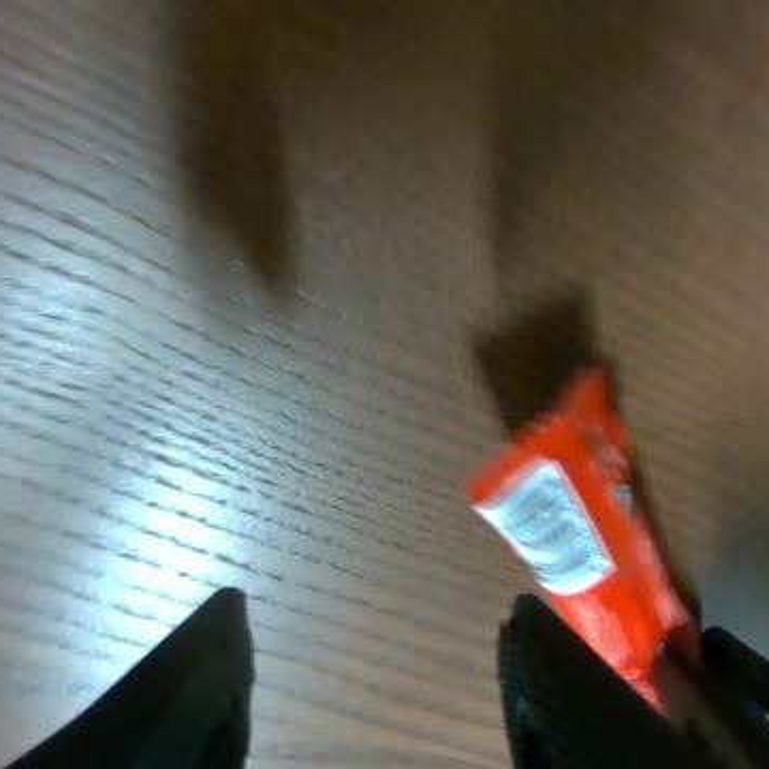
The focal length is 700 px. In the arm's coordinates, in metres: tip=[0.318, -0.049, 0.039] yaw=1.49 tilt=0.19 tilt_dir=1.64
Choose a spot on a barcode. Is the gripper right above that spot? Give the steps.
Barcode: at (537, 515)
Going straight down, the gripper lands at: (314, 444)
Gap right in the picture ~ 0.037 m
Gap up in the picture ~ -0.004 m
Picture right, in the arm's axes = (cos(yaw), sin(yaw)) = (cos(1.49), sin(1.49)) = (0.081, 0.997)
Picture up, in the arm's axes = (-sin(yaw), cos(yaw)) = (-0.997, 0.081)
Move = gap right * picture right + gap up * picture up = 0.037 * (0.081, 0.997) + (-0.004) * (-0.997, 0.081) = (0.007, 0.037) m
New position = tip + move = (0.318, -0.049) + (0.007, 0.037) = (0.325, -0.012) m
Distance to move = sqrt(0.007**2 + 0.037**2) = 0.038 m
Lined up (within 0.02 m)? 0.038 >= 0.02, so no
